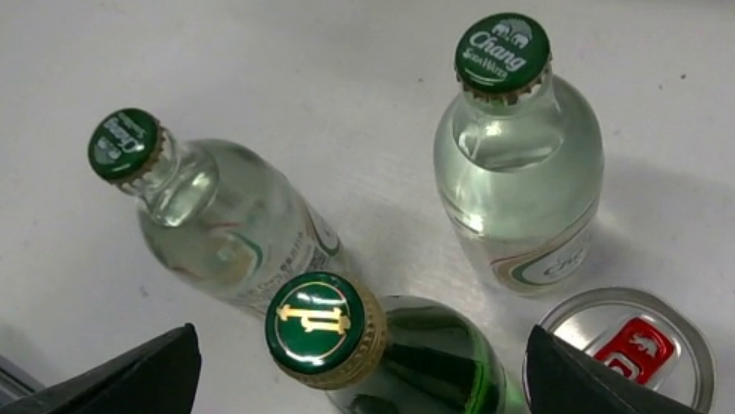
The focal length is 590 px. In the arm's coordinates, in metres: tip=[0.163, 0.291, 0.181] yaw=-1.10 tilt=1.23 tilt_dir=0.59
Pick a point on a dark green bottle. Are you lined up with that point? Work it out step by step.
Dark green bottle: pixel (410, 374)
Going straight down, the gripper lands at: (360, 346)
Gap right in the picture ≈ 0.003 m
Gap up in the picture ≈ -0.001 m
Picture right, in the arm's axes = (cos(yaw), sin(yaw)) = (cos(-1.10), sin(-1.10)) = (0.454, -0.891)
Picture up, in the arm's axes = (-sin(yaw), cos(yaw)) = (0.891, 0.454)
Move = gap right × picture right + gap up × picture up = 0.003 × (0.454, -0.891) + (-0.001) × (0.891, 0.454) = (0.000, -0.003) m
Target = tip + move = (0.163, 0.291) + (0.000, -0.003) = (0.163, 0.288) m
Distance to move = √(0.000² + (-0.003)²) = 0.003 m
Lined up (within 0.02 m)? 0.003 < 0.02, so yes
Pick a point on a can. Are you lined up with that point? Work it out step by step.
Can: pixel (624, 327)
Going straight down, the gripper lands at: (360, 346)
Gap right in the picture ≈ 0.065 m
Gap up in the picture ≈ 0.009 m
Picture right, in the arm's axes = (cos(yaw), sin(yaw)) = (cos(-1.10), sin(-1.10)) = (0.454, -0.891)
Picture up, in the arm's axes = (-sin(yaw), cos(yaw)) = (0.891, 0.454)
Move = gap right × picture right + gap up × picture up = 0.065 × (0.454, -0.891) + 0.009 × (0.891, 0.454) = (0.038, -0.054) m
Target = tip + move = (0.163, 0.291) + (0.038, -0.054) = (0.201, 0.237) m
Distance to move = √(0.038² + (-0.054)²) = 0.066 m
Lined up (within 0.02 m)? 0.066 ≥ 0.02, so no
